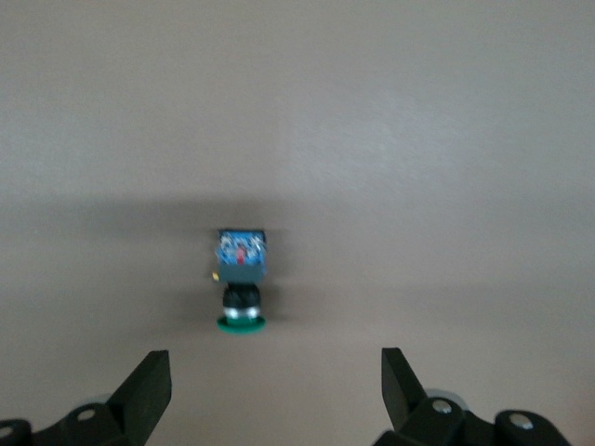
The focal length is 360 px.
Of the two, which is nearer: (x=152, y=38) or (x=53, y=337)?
(x=152, y=38)

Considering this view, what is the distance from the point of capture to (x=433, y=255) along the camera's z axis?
11.49 inches

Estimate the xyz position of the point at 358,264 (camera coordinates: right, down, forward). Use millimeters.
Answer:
(47, 32, 292)

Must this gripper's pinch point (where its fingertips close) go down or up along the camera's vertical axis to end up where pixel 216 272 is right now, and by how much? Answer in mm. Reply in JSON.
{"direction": "up", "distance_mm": 24}

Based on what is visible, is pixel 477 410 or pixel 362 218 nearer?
pixel 362 218

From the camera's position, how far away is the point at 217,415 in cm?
30.8

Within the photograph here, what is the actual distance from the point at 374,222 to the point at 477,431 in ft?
0.65

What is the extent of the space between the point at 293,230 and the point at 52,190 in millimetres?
194

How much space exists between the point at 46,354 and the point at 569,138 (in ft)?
1.51

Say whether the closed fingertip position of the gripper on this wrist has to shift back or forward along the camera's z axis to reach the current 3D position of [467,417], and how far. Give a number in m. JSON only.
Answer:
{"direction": "back", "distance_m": 0.059}

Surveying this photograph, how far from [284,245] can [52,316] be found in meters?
0.20

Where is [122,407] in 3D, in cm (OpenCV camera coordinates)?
(-5.6, 5.8, 11.3)

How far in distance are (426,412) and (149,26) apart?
0.30 m

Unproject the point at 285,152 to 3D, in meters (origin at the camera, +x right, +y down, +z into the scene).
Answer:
(-0.011, -0.056, 0.281)

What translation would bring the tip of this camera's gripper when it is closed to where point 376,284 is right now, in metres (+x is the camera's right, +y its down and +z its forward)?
(0.074, -0.010, 0.131)

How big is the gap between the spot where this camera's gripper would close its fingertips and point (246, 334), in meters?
0.14

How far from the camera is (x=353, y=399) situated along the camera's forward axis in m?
0.31

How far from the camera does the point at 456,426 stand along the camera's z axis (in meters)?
0.10

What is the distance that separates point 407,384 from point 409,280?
18.4cm

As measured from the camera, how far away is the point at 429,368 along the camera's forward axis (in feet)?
1.00

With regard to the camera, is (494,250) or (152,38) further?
(494,250)

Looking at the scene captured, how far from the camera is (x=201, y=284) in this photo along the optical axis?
0.29 m

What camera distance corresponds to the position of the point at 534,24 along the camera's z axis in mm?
269

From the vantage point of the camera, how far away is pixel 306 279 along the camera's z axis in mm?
294

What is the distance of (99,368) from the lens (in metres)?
0.30
